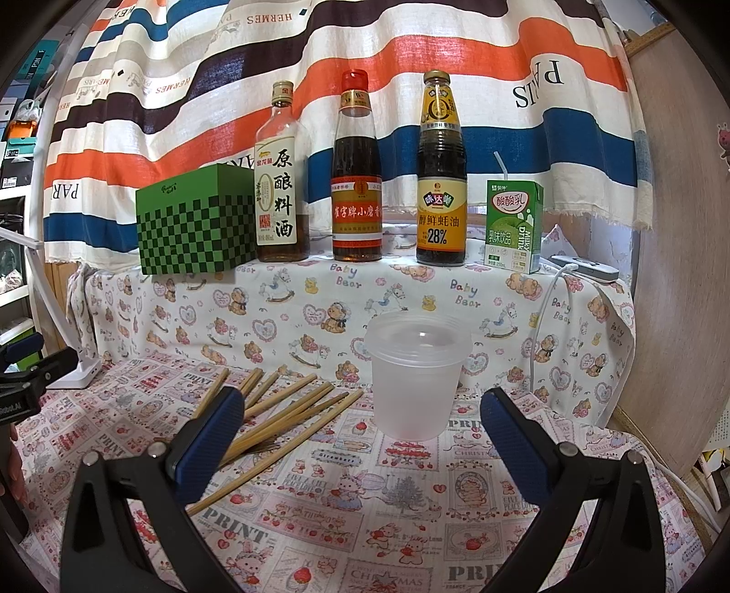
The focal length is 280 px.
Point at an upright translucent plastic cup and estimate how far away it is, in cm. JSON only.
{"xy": [418, 377], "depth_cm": 20.8}
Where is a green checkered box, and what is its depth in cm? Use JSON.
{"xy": [196, 224], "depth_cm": 28.4}
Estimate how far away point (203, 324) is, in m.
0.351
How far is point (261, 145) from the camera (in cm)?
29.4
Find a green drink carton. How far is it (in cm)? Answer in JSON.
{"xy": [513, 226], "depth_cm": 27.6}
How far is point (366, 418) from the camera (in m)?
0.274
